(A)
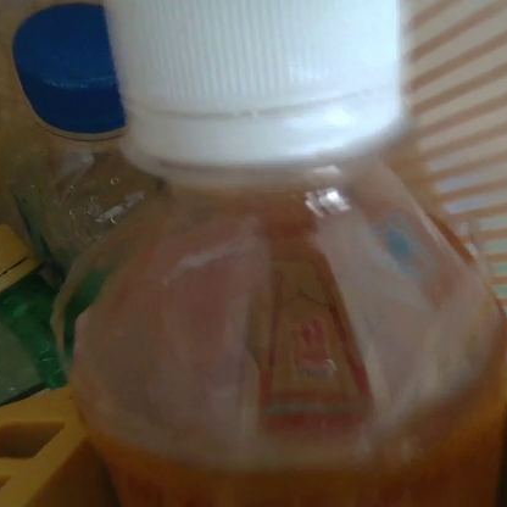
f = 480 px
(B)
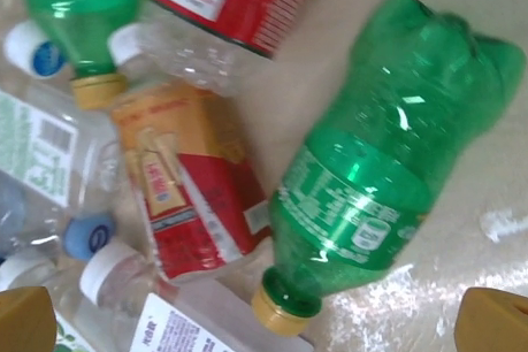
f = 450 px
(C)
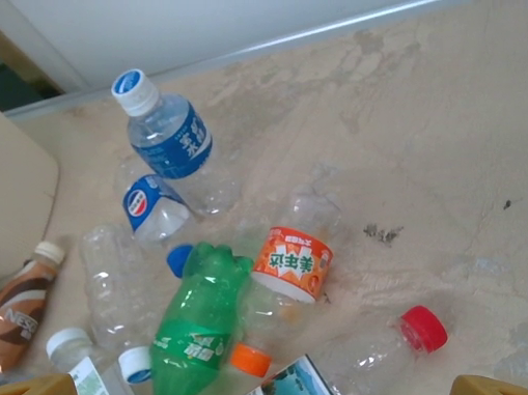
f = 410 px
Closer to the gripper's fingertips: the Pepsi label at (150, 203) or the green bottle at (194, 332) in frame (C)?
The green bottle.
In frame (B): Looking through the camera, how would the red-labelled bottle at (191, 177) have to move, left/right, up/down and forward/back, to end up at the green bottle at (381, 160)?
Right by 3.0 inches, then up by 0.4 inches, then back by 1.8 inches.
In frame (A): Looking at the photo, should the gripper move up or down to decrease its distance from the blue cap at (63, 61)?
Up.
